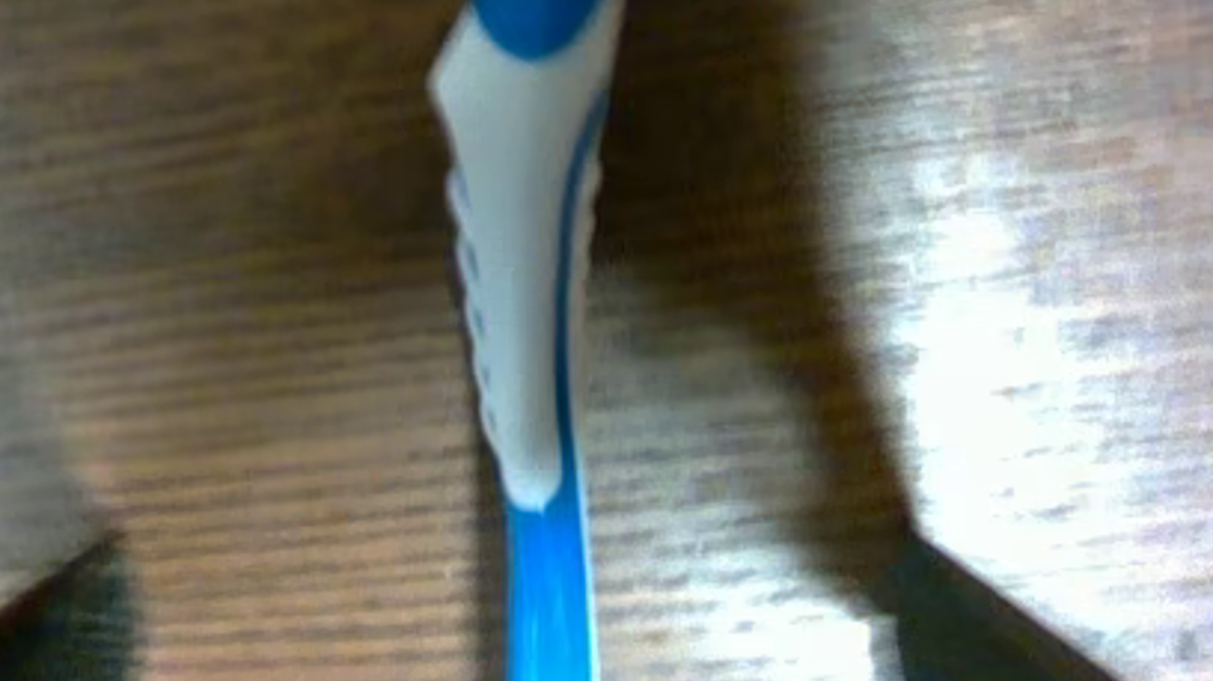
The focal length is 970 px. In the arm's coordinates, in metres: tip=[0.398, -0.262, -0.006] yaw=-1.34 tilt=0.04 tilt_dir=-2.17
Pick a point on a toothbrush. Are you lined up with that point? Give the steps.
Toothbrush: pixel (521, 78)
Going straight down, the gripper lands at: (479, 574)
Gap right in the image ≈ 0.003 m
Gap up in the image ≈ 0.053 m
Image right, in the arm's axes = (cos(yaw), sin(yaw)) = (cos(-1.34), sin(-1.34)) = (0.229, -0.973)
Image up, in the arm's axes = (-sin(yaw), cos(yaw)) = (0.973, 0.229)
Move = gap right · image right + gap up · image up = 0.003 · (0.229, -0.973) + 0.053 · (0.973, 0.229) = (0.052, 0.009) m
Target = tip + move = (0.398, -0.262) + (0.052, 0.009) = (0.450, -0.253) m
Length of the move = √(0.052² + 0.009²) = 0.053 m
Lined up (within 0.02 m)? 0.053 ≥ 0.02, so no
